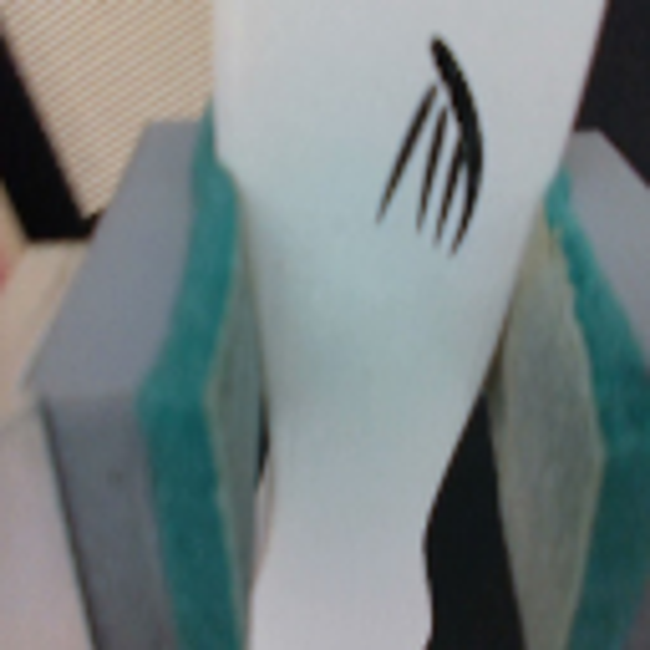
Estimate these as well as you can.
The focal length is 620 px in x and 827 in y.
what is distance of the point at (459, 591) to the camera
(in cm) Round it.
In this image, the depth of the point at (459, 591) is roughly 25 centimetres.

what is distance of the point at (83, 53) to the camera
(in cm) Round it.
In this image, the depth of the point at (83, 53) is roughly 20 centimetres.

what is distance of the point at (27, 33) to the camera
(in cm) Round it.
In this image, the depth of the point at (27, 33) is roughly 19 centimetres.

